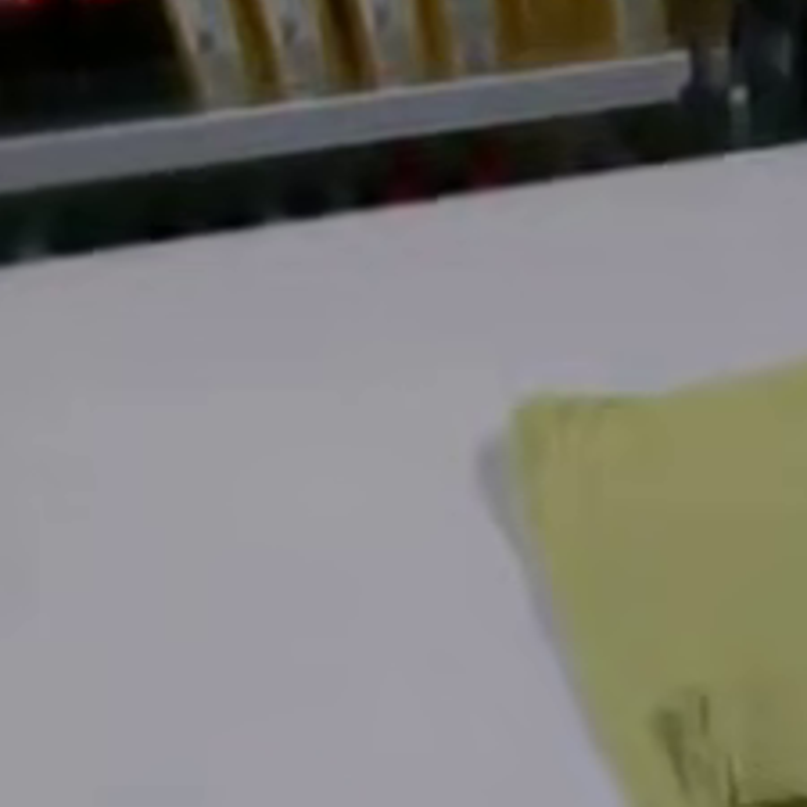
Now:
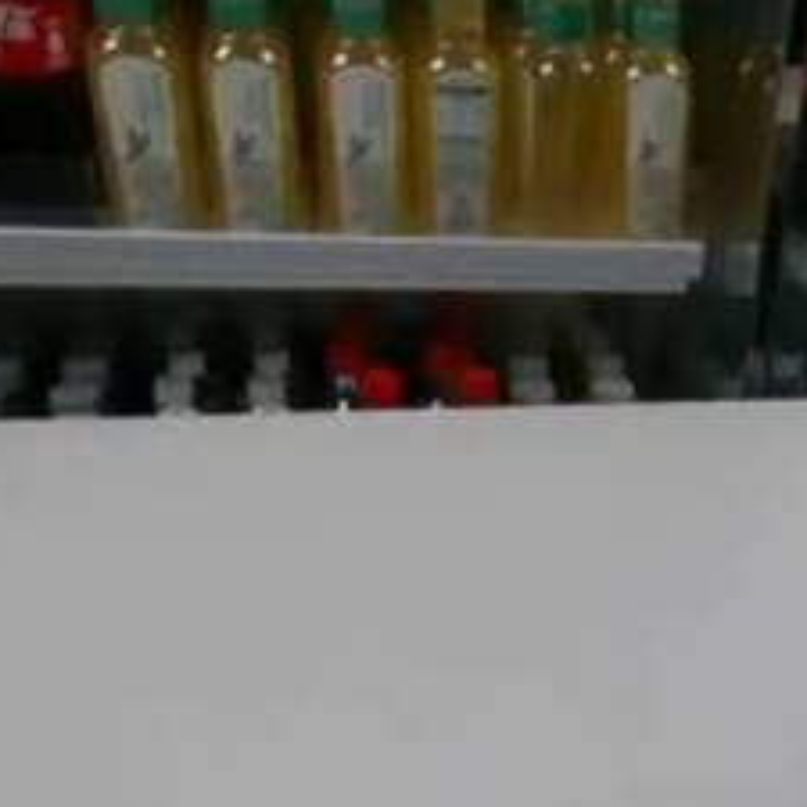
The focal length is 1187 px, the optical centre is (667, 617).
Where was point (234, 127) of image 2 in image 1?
[280, 12]
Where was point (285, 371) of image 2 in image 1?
hidden
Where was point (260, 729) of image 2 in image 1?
[310, 384]
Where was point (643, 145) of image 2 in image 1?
out of view
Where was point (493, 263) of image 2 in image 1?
[508, 97]
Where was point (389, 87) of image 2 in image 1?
out of view
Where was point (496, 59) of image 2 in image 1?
out of view
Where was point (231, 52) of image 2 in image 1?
out of view
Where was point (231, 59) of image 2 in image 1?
out of view
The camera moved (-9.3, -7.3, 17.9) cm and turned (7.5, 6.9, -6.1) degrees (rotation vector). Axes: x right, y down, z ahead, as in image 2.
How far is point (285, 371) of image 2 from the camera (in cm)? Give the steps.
In image 1: hidden, so can't triangulate
Depth by eye ≈ 99.1 cm
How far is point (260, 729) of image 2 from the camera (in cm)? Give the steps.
In image 1: (310, 384)
Lens distortion: small
With the camera's turn undone = (310, 384) rotated by (-7.5, -6.9, 6.1) degrees = (176, 491)
Parallax in y = 491 - 729 = -238 px
Pixels from centre = 491 - 617 = -126 px
Depth = (focal length * move down - pixels from centre * move ahead) / parallax = (1187 * (-7.3) - (-126) * 17.9) / (-238) = (-8665.1 - (-2255.4)) / (-238) = -6409.7 / (-238) = 26.9 cm
